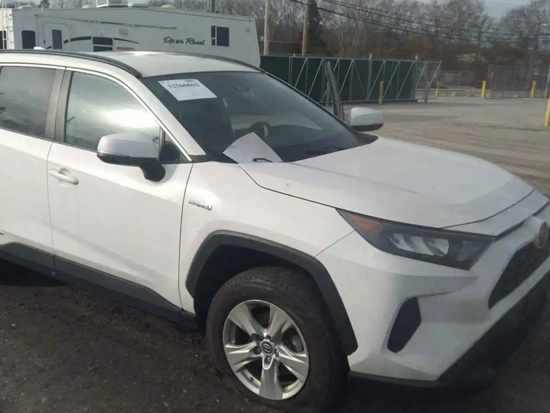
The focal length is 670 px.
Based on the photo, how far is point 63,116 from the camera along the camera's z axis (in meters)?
4.09

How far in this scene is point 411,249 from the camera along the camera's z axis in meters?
2.94

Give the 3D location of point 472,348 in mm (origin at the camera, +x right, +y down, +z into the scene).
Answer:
(860, 621, 2990)

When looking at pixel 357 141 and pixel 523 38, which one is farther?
pixel 523 38

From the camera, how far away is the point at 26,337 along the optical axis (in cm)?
411

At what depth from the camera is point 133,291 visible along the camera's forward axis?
12.3 feet

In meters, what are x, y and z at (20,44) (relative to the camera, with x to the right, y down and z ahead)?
(-5.82, -3.72, 14.97)

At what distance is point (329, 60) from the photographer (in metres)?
30.1

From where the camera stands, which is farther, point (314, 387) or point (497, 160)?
point (497, 160)

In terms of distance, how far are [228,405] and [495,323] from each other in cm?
137

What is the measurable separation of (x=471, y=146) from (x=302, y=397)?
12.8 m

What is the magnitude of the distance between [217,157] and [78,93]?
1173 millimetres

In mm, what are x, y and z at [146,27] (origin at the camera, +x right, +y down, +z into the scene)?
(-3191, -4431, 16378)

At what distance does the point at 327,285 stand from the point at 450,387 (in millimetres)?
686

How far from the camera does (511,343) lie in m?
3.28

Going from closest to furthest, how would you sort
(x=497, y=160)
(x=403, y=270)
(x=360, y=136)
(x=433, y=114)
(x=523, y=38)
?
(x=403, y=270), (x=360, y=136), (x=497, y=160), (x=433, y=114), (x=523, y=38)

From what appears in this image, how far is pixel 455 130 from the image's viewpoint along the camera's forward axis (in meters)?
19.5

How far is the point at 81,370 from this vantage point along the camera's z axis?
371 cm

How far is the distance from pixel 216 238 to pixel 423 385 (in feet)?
3.84

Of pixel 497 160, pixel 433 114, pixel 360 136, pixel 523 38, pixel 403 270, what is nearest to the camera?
pixel 403 270

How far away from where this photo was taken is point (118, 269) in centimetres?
377

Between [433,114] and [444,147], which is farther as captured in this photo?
[433,114]

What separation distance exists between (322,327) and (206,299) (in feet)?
2.50
